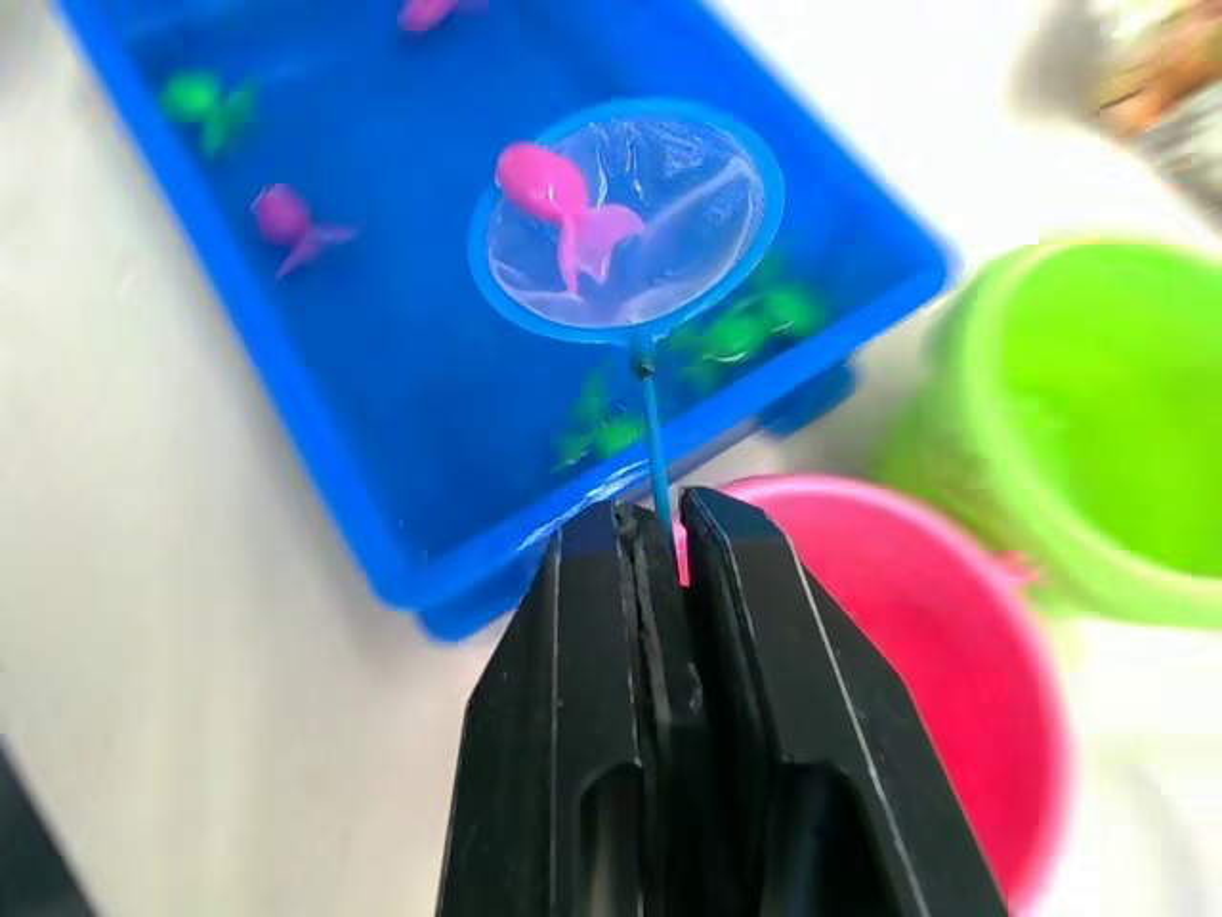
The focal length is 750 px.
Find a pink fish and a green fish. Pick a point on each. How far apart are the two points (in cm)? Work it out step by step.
Pink fish: at (545, 182), depth ≈ 18.8 cm
Green fish: at (193, 96), depth ≈ 30.7 cm
Gap in the image plane ≈ 17.6 cm
Depth gap = 30.7 - 18.8 = 11.9 cm
Straight-line distance = √(gap in the image plane² + depth gap²) = √(17.6² + 11.9²) = 21.2 cm
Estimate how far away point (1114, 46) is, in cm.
36.2
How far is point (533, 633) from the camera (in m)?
0.07
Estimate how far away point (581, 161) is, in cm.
19.0
